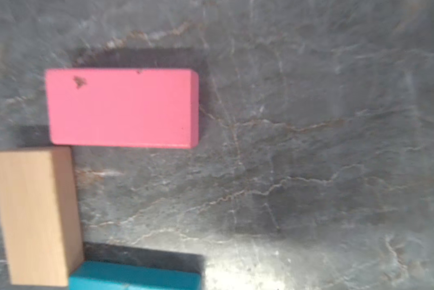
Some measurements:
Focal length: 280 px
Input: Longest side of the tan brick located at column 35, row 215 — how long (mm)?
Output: 59
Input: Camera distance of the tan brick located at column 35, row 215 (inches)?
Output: 4.8
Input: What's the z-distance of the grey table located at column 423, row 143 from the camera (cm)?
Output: 11.5
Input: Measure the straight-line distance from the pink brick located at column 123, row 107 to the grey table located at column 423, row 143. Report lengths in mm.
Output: 124
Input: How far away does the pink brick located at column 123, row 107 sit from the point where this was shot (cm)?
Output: 11.0
